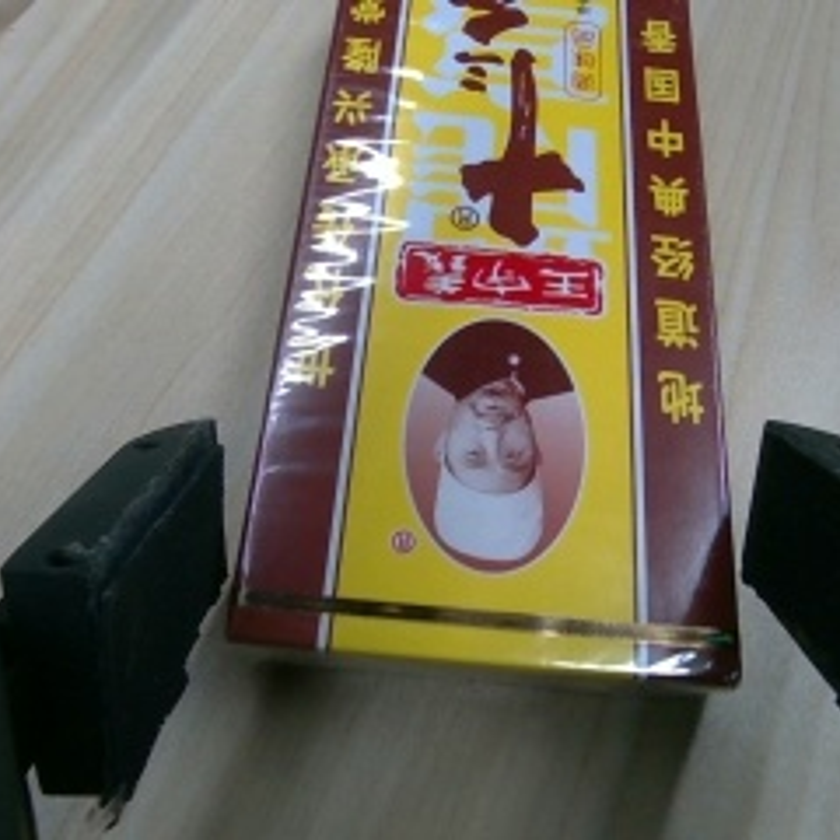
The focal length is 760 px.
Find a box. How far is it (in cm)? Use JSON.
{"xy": [488, 519], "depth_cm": 9.8}
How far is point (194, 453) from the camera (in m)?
0.083
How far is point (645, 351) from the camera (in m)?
0.108
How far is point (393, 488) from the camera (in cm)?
10.0
